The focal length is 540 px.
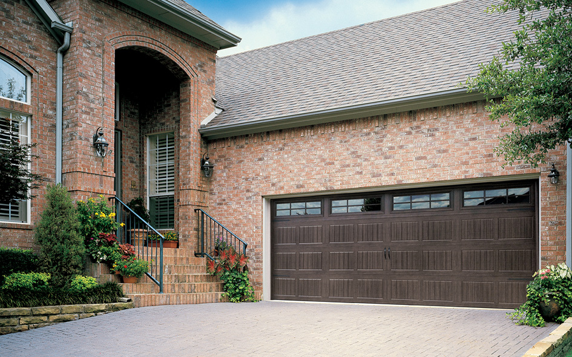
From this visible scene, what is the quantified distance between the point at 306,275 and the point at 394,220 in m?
2.32

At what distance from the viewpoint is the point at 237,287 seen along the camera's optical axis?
11.4 metres

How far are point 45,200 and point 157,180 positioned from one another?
3627 mm

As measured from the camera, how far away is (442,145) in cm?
1023

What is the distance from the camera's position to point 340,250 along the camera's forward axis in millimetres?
11305

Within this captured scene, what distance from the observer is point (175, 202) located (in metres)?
12.7

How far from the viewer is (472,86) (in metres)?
8.40

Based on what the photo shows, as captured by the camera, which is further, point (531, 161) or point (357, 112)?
point (357, 112)

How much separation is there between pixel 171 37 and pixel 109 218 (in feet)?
15.5

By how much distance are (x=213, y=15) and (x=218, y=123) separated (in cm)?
3443

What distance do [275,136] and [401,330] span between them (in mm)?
5887

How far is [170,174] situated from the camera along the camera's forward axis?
43.9 feet

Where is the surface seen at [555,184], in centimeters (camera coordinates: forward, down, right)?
(902, 11, 454)

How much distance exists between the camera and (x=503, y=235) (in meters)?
9.68

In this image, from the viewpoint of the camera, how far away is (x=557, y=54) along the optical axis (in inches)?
278

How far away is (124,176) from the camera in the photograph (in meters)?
13.2

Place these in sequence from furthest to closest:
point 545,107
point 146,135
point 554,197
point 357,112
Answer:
point 146,135
point 357,112
point 554,197
point 545,107

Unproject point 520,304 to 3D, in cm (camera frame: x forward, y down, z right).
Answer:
(936, 219, 409)

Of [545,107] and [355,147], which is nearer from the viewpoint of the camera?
[545,107]

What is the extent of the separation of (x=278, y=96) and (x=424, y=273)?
5515 millimetres

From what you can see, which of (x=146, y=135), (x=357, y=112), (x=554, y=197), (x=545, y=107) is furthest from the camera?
(x=146, y=135)

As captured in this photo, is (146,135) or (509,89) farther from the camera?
(146,135)

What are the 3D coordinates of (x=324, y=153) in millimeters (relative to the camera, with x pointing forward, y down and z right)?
(11492, -538, 829)
